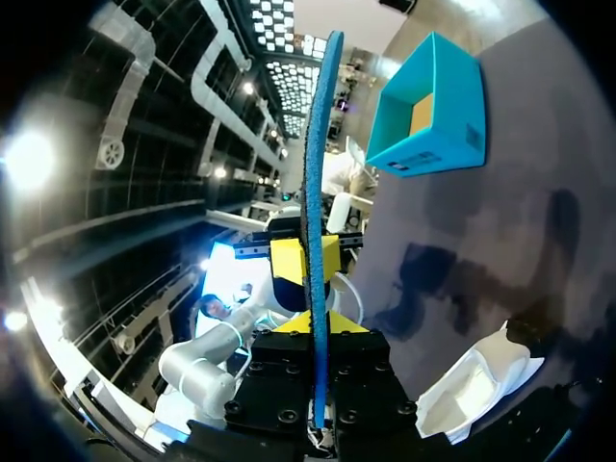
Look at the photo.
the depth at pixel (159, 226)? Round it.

I'd estimate 418 centimeters.

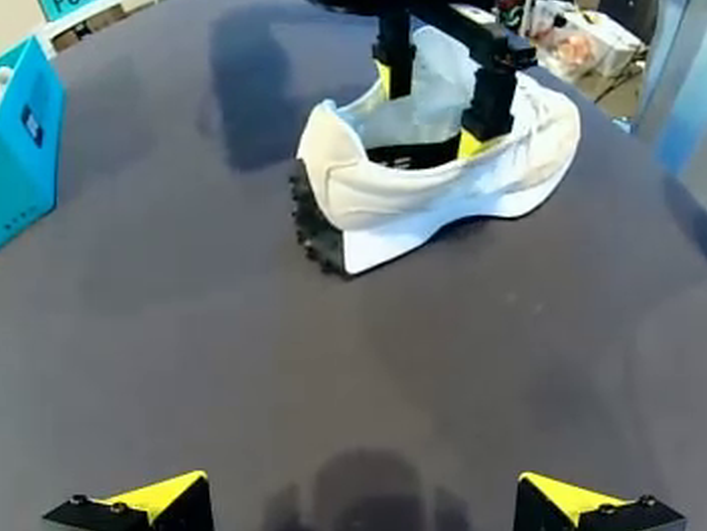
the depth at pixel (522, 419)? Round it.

I'd estimate 25 centimeters.

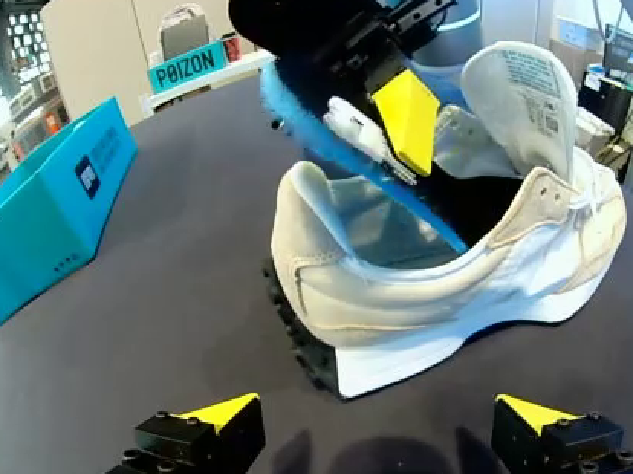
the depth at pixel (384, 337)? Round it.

I'd estimate 14 centimeters.

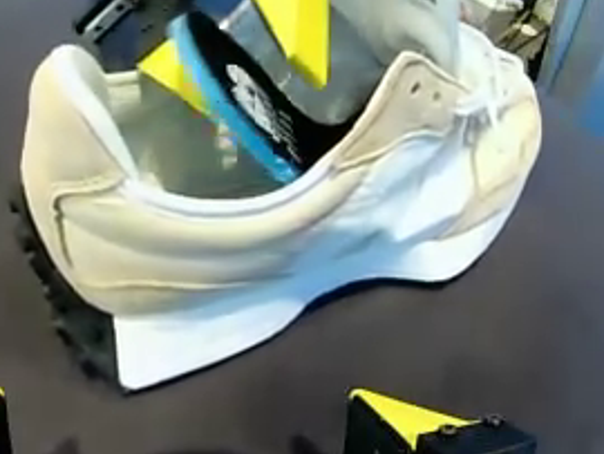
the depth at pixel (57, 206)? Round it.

I'd estimate 12 centimeters.

